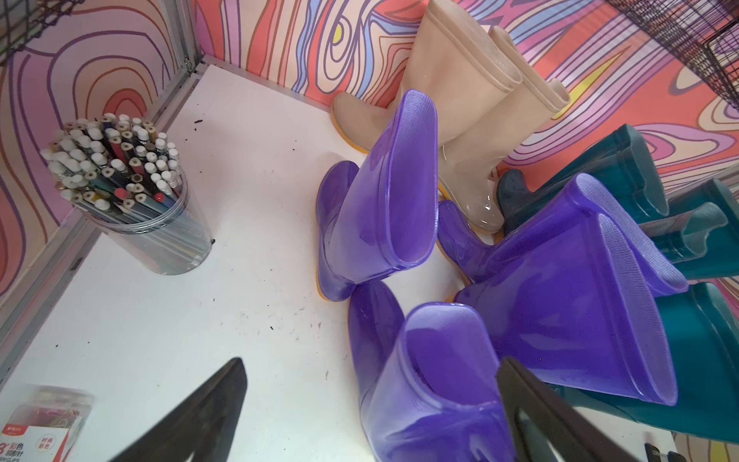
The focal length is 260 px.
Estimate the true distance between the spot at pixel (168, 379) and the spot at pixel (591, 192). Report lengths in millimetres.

About 543 millimetres.

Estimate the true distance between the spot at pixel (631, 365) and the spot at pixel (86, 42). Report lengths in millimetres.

About 670 millimetres.

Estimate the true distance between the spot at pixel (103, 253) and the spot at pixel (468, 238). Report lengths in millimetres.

About 555 millimetres.

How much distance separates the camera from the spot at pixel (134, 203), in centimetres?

Roughly 19.9 centimetres.

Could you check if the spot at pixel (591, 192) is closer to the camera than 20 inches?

Yes.

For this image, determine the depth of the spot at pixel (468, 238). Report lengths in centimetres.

It's about 49.5 centimetres away.

